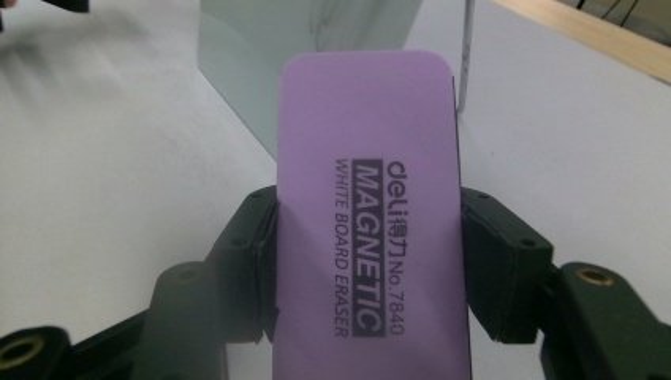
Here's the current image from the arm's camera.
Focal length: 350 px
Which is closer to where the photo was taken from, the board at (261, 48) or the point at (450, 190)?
It's the point at (450, 190).

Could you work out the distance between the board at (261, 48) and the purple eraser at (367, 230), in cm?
Looks like 18.8 centimetres.

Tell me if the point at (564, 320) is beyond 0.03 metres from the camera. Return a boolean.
True

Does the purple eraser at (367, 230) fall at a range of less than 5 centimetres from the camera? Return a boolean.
False

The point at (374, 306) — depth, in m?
Roughly 0.086 metres.

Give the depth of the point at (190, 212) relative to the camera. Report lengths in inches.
Roughly 9.0 inches from the viewpoint.

